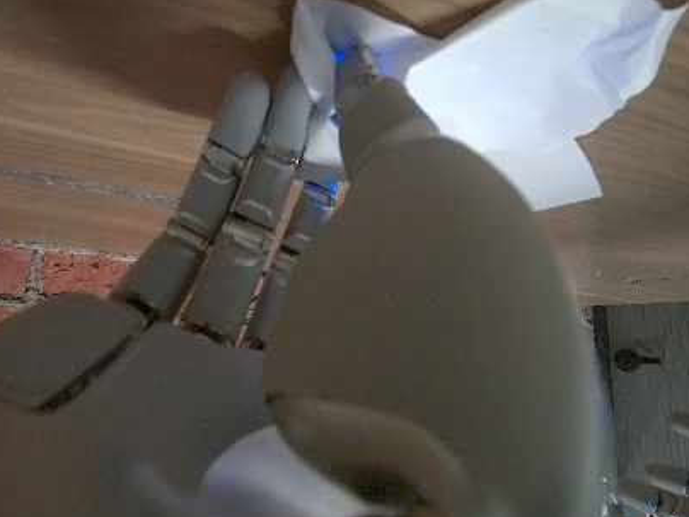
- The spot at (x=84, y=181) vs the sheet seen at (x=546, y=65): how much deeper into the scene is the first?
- 0.102 m.
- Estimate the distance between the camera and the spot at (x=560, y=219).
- 0.270 m.
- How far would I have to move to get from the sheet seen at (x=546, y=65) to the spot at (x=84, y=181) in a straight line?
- 0.254 m.
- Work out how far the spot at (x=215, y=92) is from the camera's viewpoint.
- 0.139 m.
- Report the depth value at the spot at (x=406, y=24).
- 0.110 m.
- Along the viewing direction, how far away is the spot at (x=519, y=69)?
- 0.128 m.
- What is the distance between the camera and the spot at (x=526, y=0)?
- 0.103 m.
